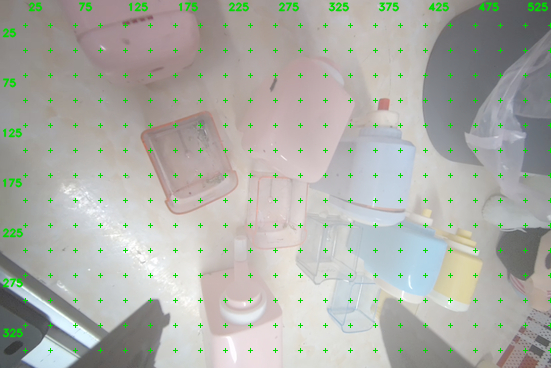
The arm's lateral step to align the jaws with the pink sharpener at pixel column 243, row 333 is 1.8 cm to the left.
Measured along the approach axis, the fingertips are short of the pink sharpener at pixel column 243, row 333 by 3.2 cm.
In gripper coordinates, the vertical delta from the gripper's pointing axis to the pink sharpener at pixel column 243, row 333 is 6.6 cm down.
